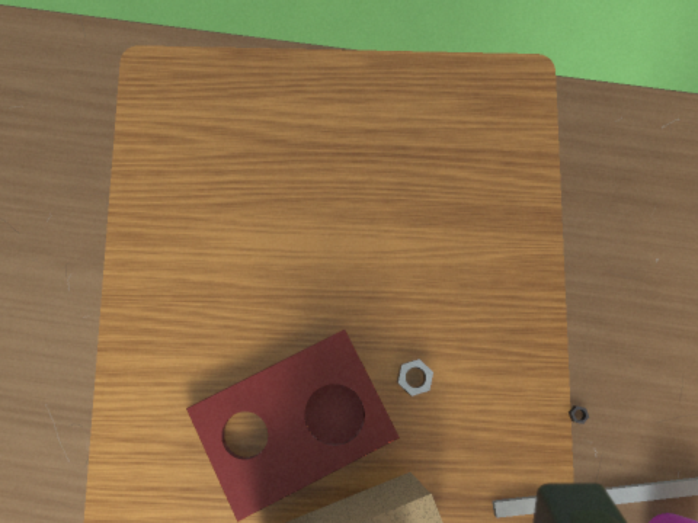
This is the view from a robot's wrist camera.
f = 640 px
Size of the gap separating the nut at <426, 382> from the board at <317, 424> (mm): 14
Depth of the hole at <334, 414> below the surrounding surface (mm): 9
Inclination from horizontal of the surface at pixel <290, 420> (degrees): 0
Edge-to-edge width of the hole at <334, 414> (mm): 36
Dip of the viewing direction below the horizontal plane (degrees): 80
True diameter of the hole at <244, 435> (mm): 27
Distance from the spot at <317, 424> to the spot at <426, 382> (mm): 70
